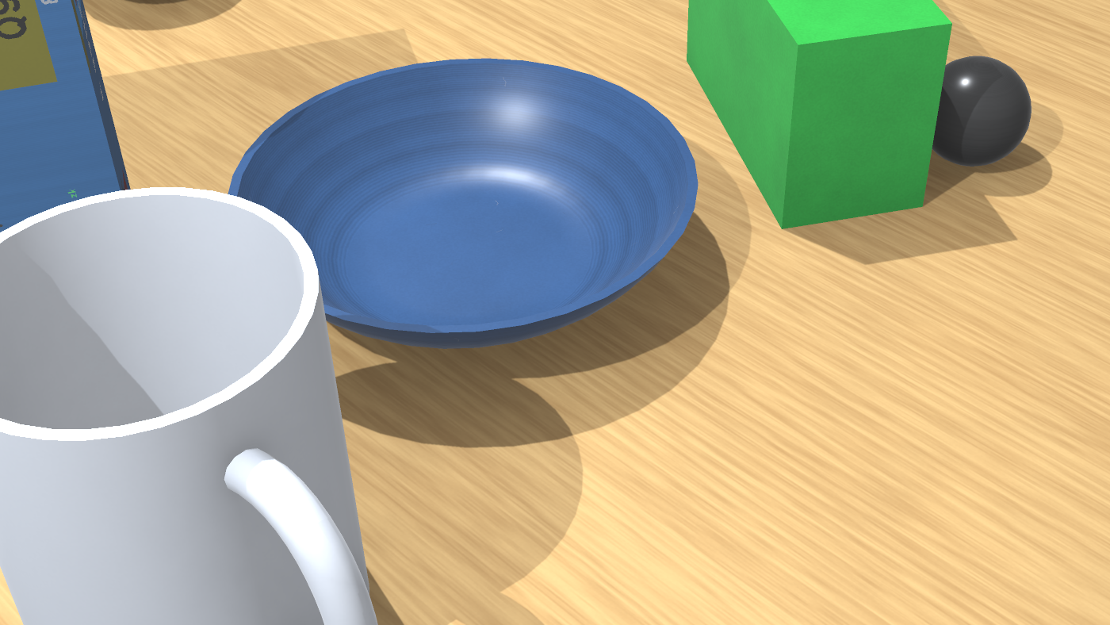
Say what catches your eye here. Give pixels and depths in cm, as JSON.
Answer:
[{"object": "block", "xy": [825, 98], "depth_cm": 46.5}]

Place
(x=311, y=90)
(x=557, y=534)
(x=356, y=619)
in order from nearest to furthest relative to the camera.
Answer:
(x=356, y=619) < (x=557, y=534) < (x=311, y=90)

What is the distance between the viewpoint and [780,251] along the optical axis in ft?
1.591

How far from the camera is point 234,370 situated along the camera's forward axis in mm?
374

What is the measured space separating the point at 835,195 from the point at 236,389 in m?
0.257

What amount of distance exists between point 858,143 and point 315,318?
22.9 centimetres

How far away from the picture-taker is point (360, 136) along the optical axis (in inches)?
20.01

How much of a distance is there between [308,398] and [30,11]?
0.497ft

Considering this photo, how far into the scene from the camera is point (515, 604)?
0.378 m

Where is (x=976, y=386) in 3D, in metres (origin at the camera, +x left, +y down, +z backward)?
(-0.122, 0.021, -0.435)

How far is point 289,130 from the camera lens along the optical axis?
492 mm

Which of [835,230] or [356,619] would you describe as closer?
[356,619]

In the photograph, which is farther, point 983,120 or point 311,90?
point 311,90

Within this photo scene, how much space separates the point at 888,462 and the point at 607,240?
4.70 inches

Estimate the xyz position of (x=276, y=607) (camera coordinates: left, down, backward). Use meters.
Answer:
(0.061, 0.064, -0.329)

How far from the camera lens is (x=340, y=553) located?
0.288 meters

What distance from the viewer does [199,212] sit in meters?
0.343

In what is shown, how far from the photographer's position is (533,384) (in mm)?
440
